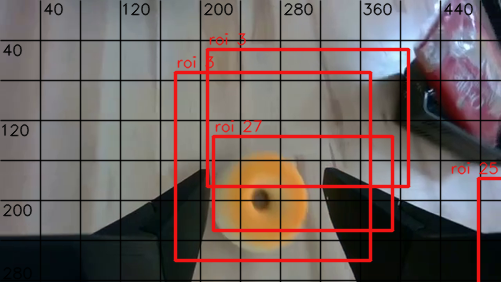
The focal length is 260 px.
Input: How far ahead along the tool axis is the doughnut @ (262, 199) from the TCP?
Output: 96 mm
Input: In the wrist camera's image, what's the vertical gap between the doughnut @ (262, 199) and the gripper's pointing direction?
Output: down 71 mm
